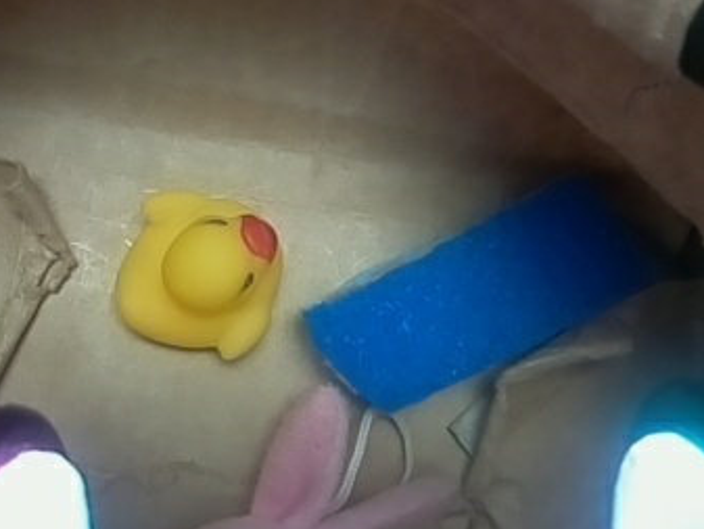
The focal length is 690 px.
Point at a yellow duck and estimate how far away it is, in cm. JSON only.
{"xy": [199, 274], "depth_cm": 12.8}
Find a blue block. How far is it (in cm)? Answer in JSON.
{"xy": [529, 274], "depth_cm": 14.1}
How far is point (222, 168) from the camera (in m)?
0.15
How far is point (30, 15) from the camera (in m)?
0.14
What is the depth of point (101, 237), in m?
0.14
